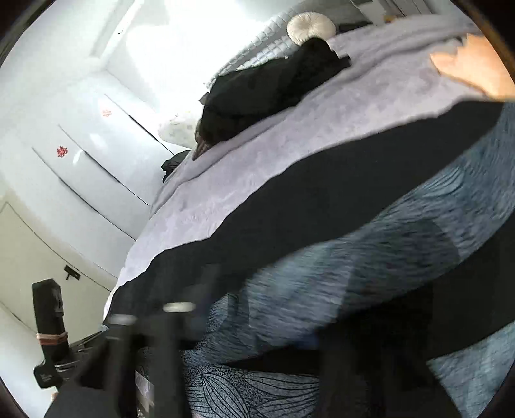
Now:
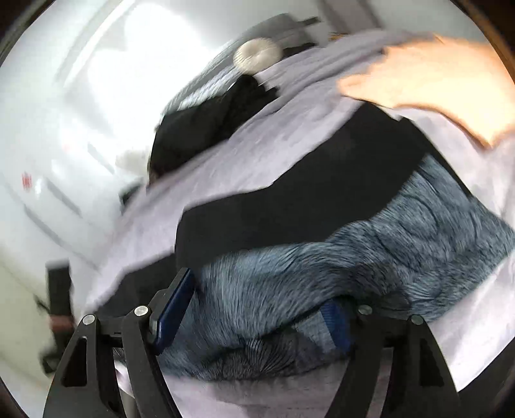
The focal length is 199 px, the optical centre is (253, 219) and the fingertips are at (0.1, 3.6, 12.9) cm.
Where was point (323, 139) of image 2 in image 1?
[439, 113]
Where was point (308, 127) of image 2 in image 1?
[411, 99]
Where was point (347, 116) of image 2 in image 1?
[459, 96]
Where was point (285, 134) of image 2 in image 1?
[380, 103]
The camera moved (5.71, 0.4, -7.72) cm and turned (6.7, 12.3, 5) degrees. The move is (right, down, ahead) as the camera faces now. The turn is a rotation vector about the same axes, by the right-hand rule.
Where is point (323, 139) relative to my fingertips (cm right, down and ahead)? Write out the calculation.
Same point in image 1: (439, 113)
Lens distortion: too large to triangulate
Depth by eye ≈ 23.1 cm
Right of the camera ≈ 9.1 cm
Down from the camera ≈ -10.3 cm
From the fingertips = (right, down, depth) - fingertips = (9.1, -10.3, 23.1) - (0.1, 3.6, 12.9) = (9.0, -13.9, 10.2) cm
Between the fingers? no
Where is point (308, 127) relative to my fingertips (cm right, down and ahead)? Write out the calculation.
Same point in image 1: (411, 99)
Lens distortion: too large to triangulate
Depth by eye ≈ 28.4 cm
Right of the camera ≈ 8.8 cm
Down from the camera ≈ -14.6 cm
From the fingertips = (right, down, depth) - fingertips = (8.8, -14.6, 28.4) - (0.1, 3.6, 12.9) = (8.7, -18.2, 15.5) cm
Between the fingers? no
